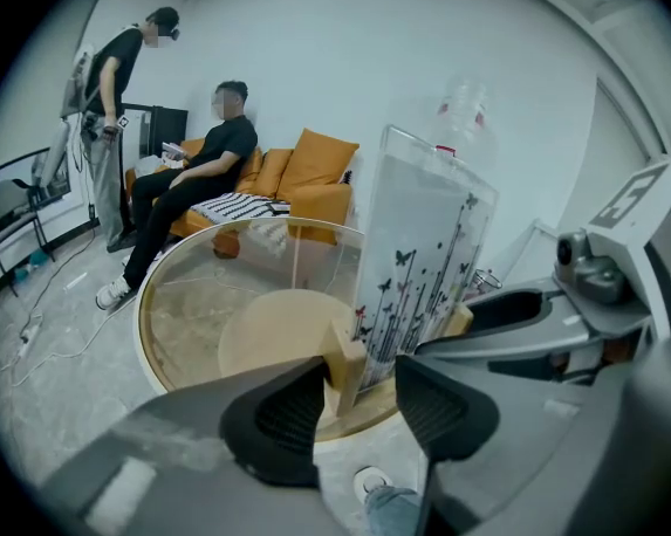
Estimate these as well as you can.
Point to an orange sofa, then give the depth in centimeters. Not visible? Then just say skip. -> (317, 169), 91.7cm
